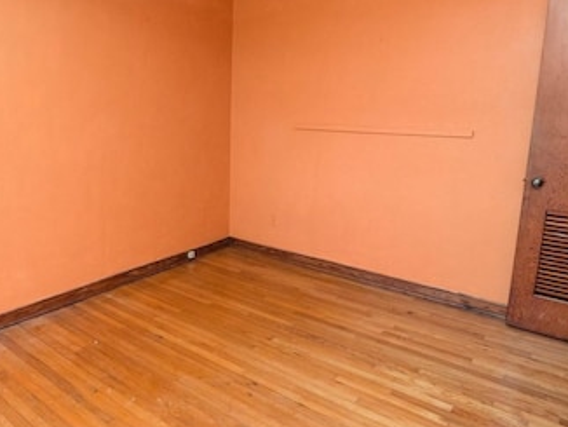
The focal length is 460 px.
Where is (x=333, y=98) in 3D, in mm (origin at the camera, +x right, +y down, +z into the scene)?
(351, -927, 3789)

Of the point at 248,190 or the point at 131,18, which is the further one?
the point at 248,190

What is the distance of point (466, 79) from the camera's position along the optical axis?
333cm

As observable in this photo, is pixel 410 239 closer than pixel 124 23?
No

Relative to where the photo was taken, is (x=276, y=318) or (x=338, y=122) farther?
(x=338, y=122)

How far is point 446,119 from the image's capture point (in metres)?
3.42

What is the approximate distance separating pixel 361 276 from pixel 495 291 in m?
0.89

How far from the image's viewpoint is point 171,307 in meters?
3.16

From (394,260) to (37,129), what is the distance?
2.75 metres

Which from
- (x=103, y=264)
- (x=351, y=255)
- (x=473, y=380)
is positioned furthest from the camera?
(x=351, y=255)

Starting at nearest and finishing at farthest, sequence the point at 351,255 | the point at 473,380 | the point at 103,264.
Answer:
the point at 473,380 < the point at 103,264 < the point at 351,255

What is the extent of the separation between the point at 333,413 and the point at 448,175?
1.91 m

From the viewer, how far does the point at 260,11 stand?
3.97 meters

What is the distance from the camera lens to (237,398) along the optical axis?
230cm

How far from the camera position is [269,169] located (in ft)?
13.8

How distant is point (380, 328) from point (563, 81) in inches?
69.9

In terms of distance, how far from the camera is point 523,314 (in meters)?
3.30

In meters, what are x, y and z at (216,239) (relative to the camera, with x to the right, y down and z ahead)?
(-0.68, 0.24, 4.43)

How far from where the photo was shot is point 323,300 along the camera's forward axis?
350 centimetres

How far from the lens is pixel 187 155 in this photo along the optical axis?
3876 millimetres

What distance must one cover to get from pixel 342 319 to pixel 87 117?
7.21 feet

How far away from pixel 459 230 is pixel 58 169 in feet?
9.09

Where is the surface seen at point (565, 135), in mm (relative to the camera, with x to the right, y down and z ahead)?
(1541, -463, 3020)
